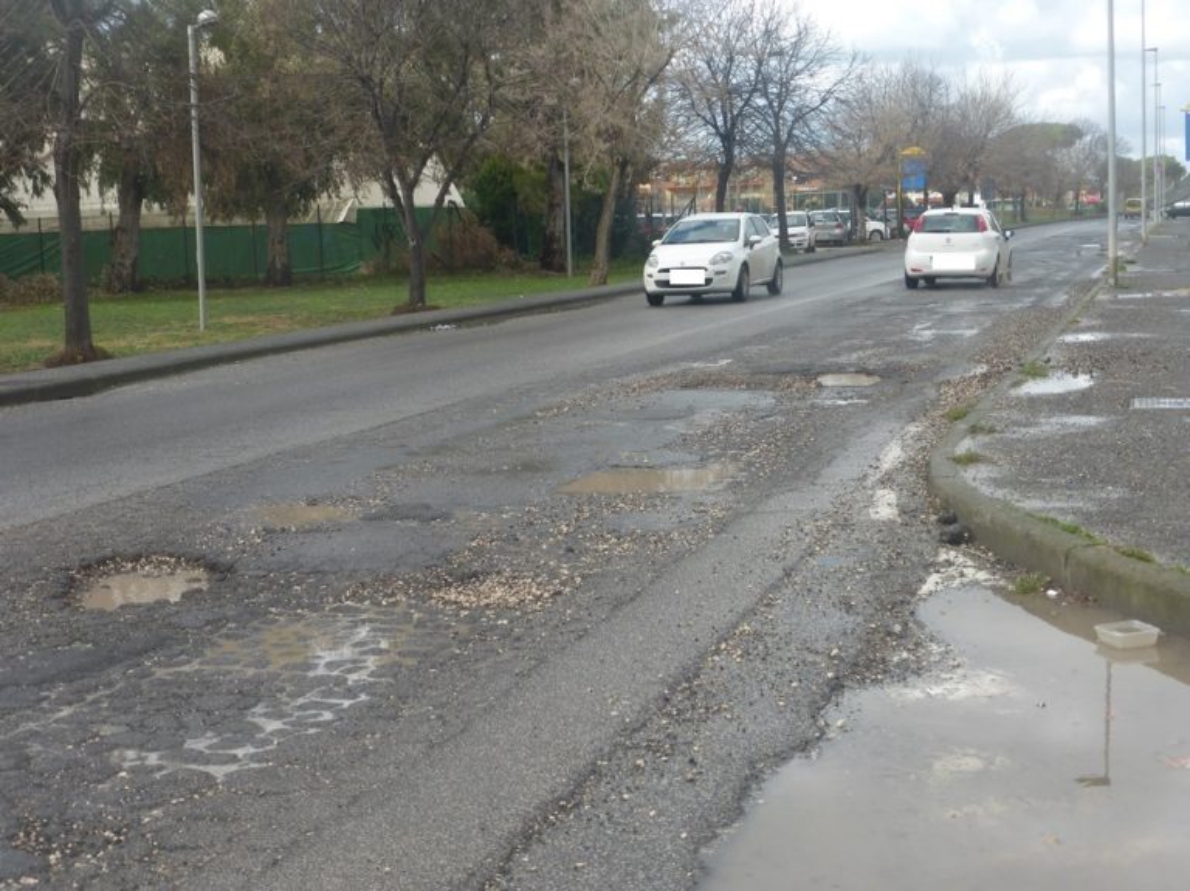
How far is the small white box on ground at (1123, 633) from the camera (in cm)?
603.9
